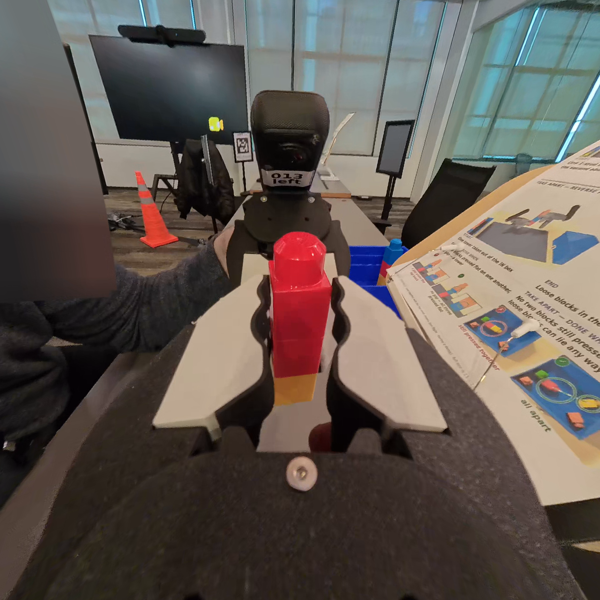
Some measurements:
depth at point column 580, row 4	3.3 metres.
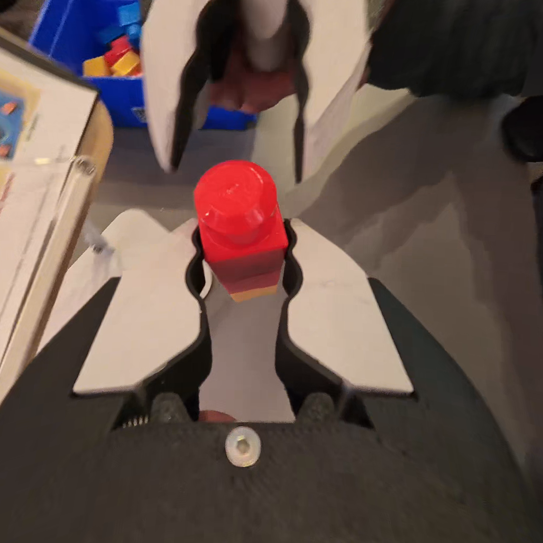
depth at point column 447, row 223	0.4 metres.
